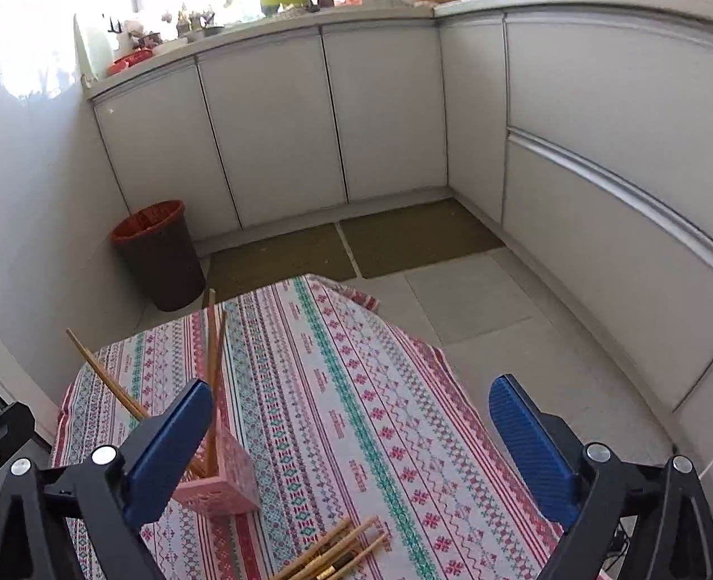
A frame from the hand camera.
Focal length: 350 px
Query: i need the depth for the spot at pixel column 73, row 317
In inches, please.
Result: 26.0 in.
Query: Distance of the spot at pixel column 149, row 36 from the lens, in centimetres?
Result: 106.4 cm.
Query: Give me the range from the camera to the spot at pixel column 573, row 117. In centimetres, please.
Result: 55.2 cm.
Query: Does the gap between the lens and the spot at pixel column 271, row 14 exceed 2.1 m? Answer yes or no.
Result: No.
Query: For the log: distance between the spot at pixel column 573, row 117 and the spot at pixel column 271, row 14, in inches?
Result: 55.5 in.
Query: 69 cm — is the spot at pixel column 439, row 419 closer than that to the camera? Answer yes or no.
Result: Yes.
